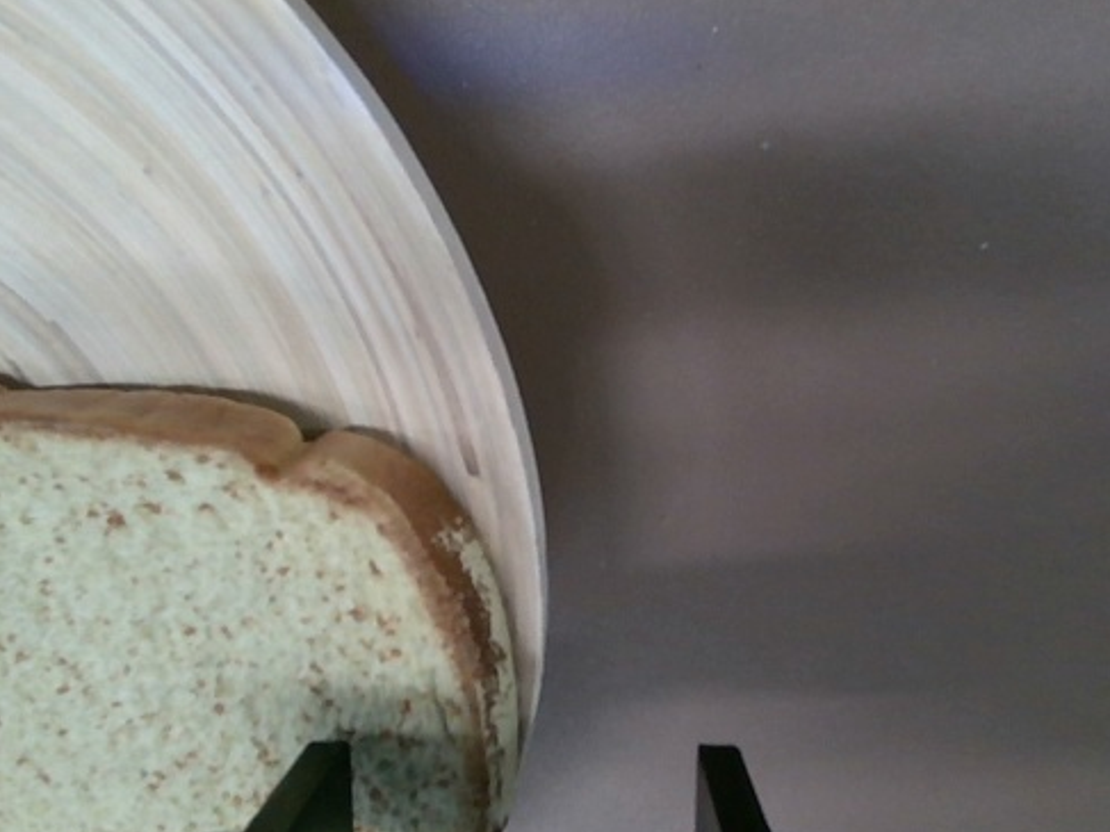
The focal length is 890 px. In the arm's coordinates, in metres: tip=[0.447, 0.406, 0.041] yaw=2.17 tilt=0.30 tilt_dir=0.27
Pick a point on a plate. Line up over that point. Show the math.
Plate: at (83, 188)
Where the gripper would land: (528, 785)
Gap right in the picture ~ -0.077 m
Gap up in the picture ~ 0.105 m
Picture right, in the arm's axes = (cos(yaw), sin(yaw)) = (cos(2.17), sin(2.17)) = (-0.564, 0.826)
Picture up, in the arm's axes = (-sin(yaw), cos(yaw)) = (-0.826, -0.564)
Move = gap right * picture right + gap up * picture up = -0.077 * (-0.564, 0.826) + 0.105 * (-0.826, -0.564) = (-0.043, -0.123) m
New position = tip + move = (0.447, 0.406) + (-0.043, -0.123) = (0.404, 0.283) m
Length of the move = sqrt((-0.043)**2 + (-0.123)**2) = 0.130 m
Lined up to begin with (within 0.02 m)? 0.130 >= 0.02, so no
